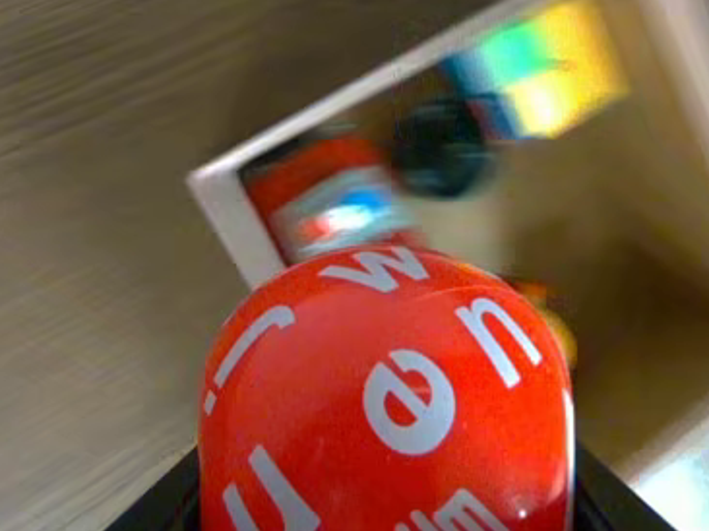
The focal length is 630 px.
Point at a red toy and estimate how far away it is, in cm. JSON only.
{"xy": [384, 431], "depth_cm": 6.9}
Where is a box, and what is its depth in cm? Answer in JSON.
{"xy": [620, 212], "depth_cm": 35.0}
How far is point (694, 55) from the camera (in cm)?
24.8
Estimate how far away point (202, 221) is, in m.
0.291
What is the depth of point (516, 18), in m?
0.272
